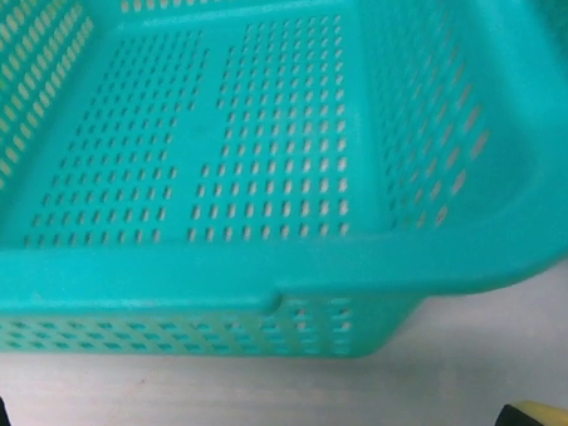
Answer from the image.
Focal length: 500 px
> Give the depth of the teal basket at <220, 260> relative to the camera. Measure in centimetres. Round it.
In camera coordinates, the teal basket at <220, 260> has a depth of 9 centimetres.
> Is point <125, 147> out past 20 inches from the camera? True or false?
false
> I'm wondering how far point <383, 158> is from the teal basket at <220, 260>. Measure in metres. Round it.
The direct distance between the teal basket at <220, 260> and point <383, 158> works out to 0.16 metres.
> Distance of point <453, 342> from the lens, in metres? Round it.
Point <453, 342> appears at a camera distance of 0.19 metres.
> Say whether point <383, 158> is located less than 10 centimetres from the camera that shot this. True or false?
false
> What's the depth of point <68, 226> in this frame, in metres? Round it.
The range from the camera to point <68, 226> is 0.24 metres.
